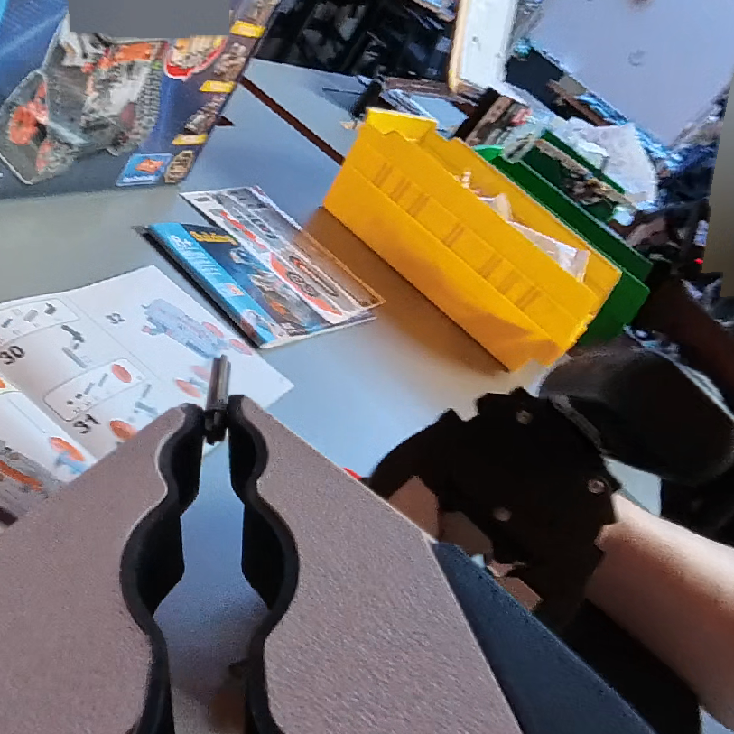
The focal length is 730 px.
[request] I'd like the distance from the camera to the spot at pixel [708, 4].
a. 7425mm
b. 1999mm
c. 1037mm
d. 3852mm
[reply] d
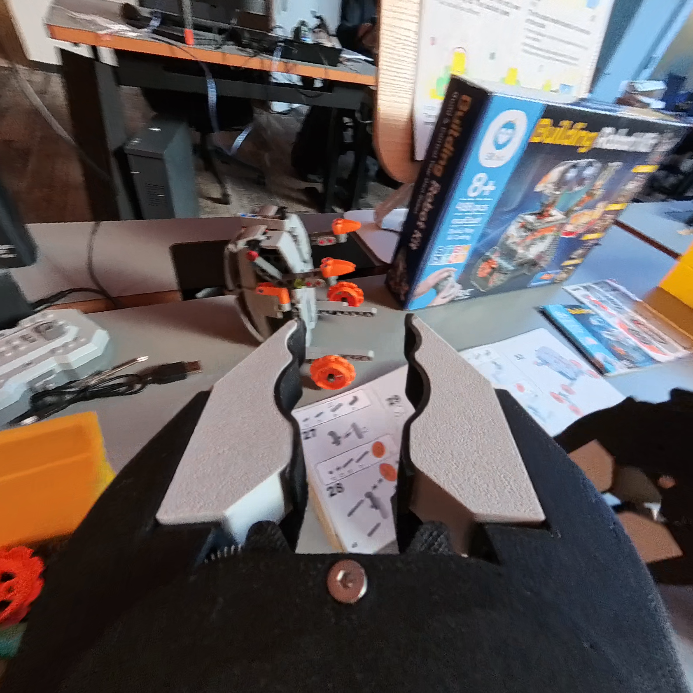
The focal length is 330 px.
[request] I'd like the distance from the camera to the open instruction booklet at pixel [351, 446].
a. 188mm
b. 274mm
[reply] b
